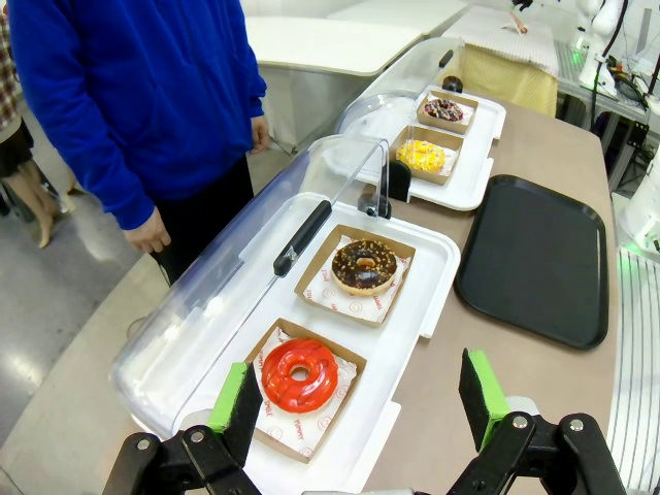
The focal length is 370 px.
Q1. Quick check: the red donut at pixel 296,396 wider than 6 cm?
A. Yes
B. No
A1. A. Yes

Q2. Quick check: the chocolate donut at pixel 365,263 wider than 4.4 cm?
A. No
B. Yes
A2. B. Yes

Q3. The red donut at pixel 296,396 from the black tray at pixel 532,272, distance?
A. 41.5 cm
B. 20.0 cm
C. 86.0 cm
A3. A. 41.5 cm

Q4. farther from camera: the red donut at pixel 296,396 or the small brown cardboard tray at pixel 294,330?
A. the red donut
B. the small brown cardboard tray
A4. B. the small brown cardboard tray

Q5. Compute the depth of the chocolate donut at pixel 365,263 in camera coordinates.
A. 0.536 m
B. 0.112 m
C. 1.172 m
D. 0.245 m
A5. A. 0.536 m

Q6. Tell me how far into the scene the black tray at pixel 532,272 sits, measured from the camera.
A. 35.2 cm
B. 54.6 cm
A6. B. 54.6 cm

